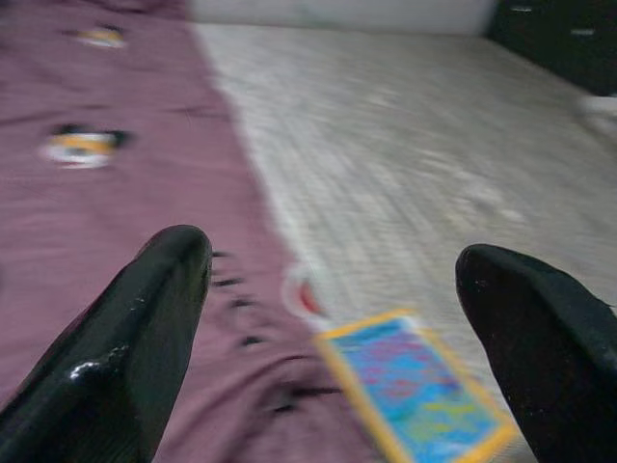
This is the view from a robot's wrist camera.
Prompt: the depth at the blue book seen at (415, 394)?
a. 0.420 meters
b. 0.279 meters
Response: a

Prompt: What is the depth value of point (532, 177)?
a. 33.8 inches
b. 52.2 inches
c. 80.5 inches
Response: a

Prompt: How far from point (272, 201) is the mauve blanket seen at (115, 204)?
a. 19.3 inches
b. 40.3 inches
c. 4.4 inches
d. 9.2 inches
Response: d

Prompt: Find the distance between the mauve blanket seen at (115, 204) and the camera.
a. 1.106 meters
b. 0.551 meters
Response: b

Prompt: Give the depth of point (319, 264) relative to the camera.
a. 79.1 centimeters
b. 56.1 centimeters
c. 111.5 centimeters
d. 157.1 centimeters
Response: b

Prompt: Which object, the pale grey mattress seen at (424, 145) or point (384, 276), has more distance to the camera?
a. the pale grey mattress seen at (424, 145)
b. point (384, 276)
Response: a

